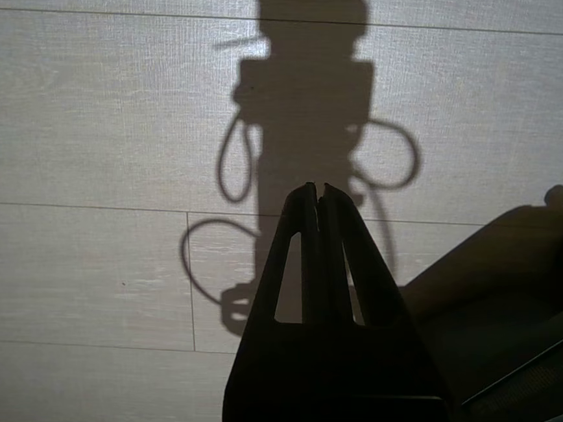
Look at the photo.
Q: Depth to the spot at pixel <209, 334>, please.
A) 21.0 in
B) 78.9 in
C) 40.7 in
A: A
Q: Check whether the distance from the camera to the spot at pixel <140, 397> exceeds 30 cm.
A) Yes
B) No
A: A
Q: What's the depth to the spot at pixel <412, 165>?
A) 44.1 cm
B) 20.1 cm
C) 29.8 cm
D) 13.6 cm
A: A
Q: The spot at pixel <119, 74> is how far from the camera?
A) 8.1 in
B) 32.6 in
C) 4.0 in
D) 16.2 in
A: D
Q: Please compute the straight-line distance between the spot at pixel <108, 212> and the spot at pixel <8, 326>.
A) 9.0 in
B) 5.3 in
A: A
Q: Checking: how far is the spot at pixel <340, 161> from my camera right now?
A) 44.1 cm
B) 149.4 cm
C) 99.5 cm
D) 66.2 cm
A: A
